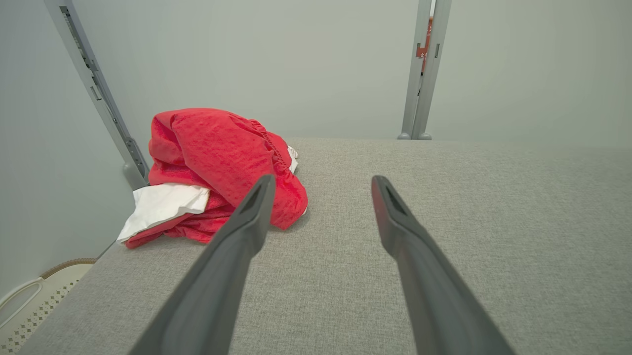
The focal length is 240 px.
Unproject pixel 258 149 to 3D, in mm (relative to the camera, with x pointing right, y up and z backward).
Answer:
(-59, 22, -256)

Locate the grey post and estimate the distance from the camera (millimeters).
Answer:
(421,105), 716 millimeters

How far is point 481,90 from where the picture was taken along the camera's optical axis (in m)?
0.669

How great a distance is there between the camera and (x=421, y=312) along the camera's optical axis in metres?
0.060

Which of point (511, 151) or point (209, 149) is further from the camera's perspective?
point (511, 151)

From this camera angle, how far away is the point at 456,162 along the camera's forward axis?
0.365m

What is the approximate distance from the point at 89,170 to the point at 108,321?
544 millimetres

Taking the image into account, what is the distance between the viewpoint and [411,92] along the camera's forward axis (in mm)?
700

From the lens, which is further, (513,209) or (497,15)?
(497,15)

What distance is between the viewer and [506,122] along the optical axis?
70.6 centimetres

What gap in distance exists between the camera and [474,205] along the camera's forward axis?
281 millimetres

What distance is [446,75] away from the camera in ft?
2.174

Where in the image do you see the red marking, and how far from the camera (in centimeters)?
(424, 49), 63.6 centimeters

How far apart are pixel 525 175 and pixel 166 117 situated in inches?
18.29

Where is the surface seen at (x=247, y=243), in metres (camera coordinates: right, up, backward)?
(-0.022, -0.024, -0.077)

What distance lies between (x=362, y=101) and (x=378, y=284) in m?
0.608

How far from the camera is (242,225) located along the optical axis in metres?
0.078

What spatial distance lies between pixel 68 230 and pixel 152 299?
528mm

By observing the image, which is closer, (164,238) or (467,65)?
(164,238)
